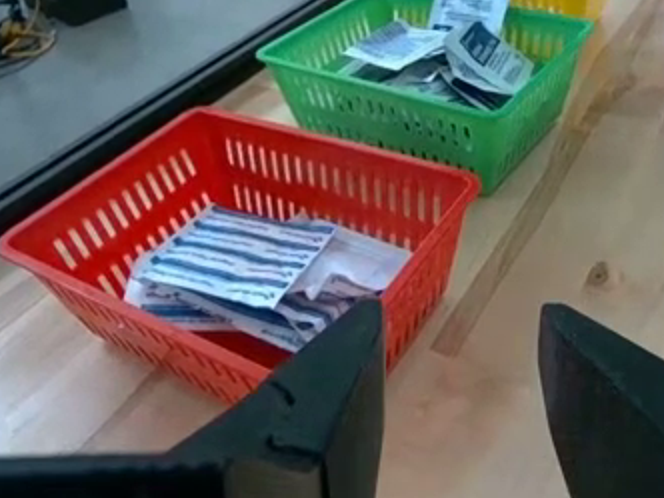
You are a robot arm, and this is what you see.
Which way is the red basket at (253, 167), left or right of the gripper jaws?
left
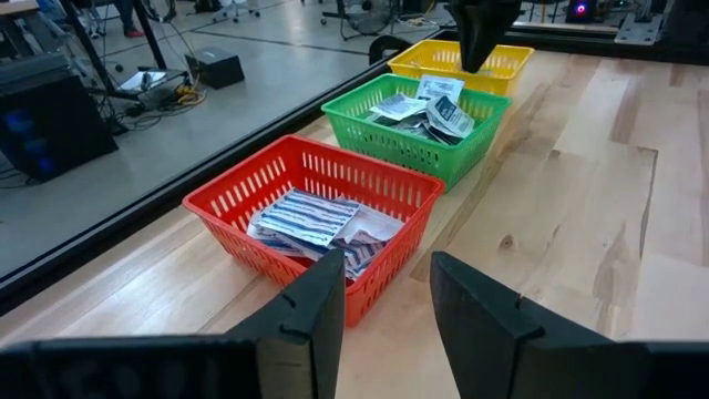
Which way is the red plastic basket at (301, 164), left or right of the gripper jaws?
left
